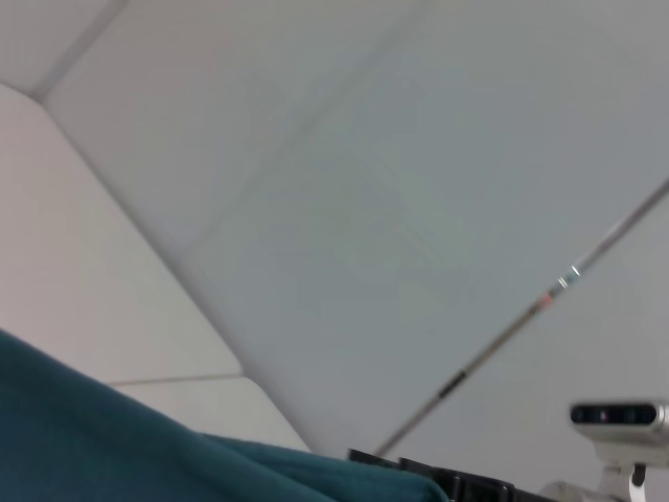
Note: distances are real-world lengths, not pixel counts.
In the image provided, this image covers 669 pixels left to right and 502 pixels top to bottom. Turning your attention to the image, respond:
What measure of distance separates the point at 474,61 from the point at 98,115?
55.9 centimetres

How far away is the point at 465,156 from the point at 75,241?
463 millimetres

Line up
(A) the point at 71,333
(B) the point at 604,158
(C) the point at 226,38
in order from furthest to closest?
(C) the point at 226,38, (B) the point at 604,158, (A) the point at 71,333

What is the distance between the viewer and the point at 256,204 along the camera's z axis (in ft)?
2.78

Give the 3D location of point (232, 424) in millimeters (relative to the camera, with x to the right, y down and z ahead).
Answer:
(-102, 181, 685)

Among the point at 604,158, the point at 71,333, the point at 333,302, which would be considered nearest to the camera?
the point at 71,333

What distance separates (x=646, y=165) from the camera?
660 millimetres

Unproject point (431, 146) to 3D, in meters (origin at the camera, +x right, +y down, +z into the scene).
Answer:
(0.123, -0.129, 0.757)

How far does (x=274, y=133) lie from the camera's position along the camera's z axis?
85.0 cm

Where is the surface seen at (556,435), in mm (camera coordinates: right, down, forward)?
(237, 186, 664)

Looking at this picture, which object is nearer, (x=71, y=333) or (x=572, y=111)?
(x=71, y=333)

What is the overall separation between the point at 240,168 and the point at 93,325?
31.9cm

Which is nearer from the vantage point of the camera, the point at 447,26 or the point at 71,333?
the point at 71,333

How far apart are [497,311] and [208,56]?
53.4 centimetres

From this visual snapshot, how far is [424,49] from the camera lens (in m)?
0.77

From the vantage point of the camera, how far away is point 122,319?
0.69 m

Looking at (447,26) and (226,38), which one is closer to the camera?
(447,26)

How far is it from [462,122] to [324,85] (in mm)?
193

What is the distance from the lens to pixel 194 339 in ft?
2.57

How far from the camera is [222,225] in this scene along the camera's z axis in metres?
0.86

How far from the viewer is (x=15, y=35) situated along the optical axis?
0.94m

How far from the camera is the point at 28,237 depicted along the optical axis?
672 millimetres

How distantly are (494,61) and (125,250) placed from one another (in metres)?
0.52
